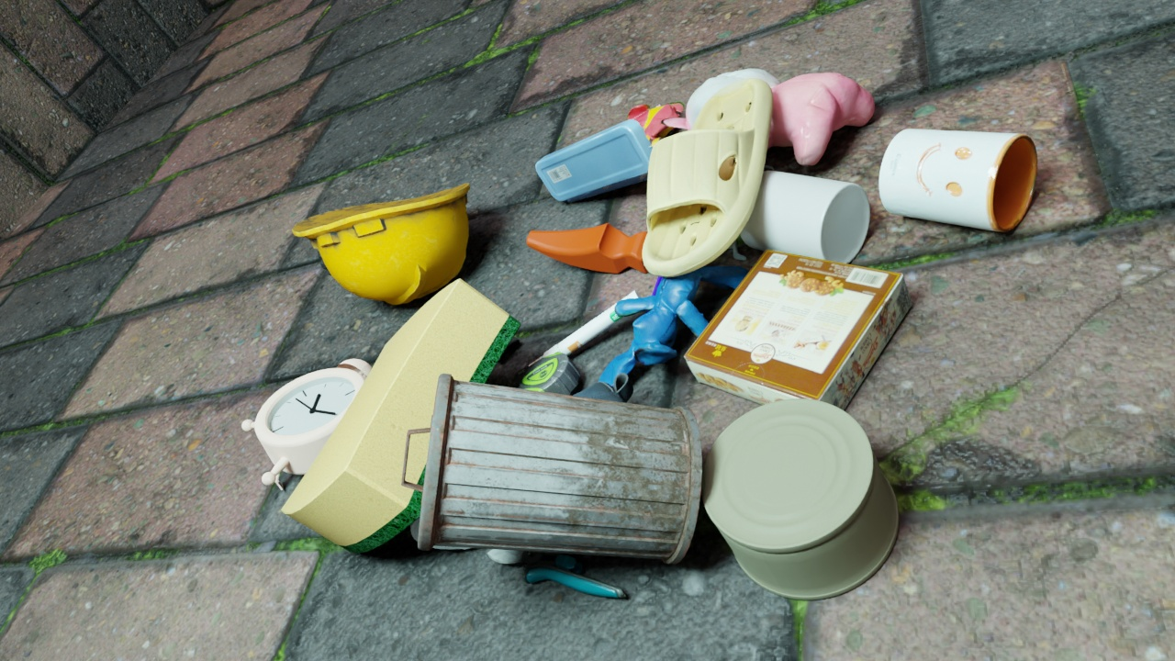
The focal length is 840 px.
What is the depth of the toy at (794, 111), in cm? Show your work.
Edge pixels: (664, 123), (874, 103)
Real size across the view: about 23.7 cm
Size in the image = sqrt((874 - 664)^2 + (123 - 103)^2) = 211 px
Distance = focal length * real size / size in the image = 840 * 23.7 / 211 = 94.4 cm
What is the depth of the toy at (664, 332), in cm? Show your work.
Edge pixels: (608, 364), (742, 280)
Real size across the view: about 15.0 cm
Size in the image = sqrt((742 - 608)^2 + (364 - 280)^2) = 158 px
Distance = focal length * real size / size in the image = 840 * 15.0 / 158 = 79.7 cm
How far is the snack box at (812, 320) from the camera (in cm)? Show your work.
Edge pixels: (696, 337), (892, 337)
Real size across the view: about 17.3 cm
Size in the image = 892 - 696 = 196 px
Distance = focal length * real size / size in the image = 840 * 17.3 / 196 = 74.1 cm
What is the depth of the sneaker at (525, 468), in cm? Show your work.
Edge pixels: (421, 489), (610, 489)
Real size across the view: about 17.1 cm
Size in the image = 610 - 421 = 189 px
Distance = focal length * real size / size in the image = 840 * 17.1 / 189 = 76.0 cm
